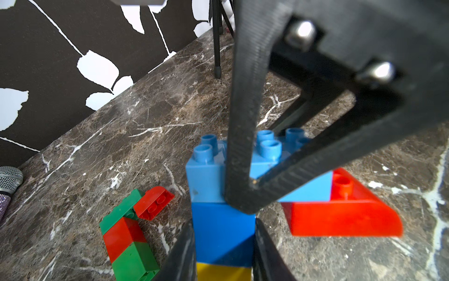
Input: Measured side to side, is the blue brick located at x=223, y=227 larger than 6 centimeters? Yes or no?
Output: No.
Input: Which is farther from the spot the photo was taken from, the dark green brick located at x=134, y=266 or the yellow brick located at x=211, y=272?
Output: dark green brick
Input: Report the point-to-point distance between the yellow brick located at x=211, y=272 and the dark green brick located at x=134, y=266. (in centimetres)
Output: 15.4
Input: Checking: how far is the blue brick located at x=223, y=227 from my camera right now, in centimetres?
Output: 7.7
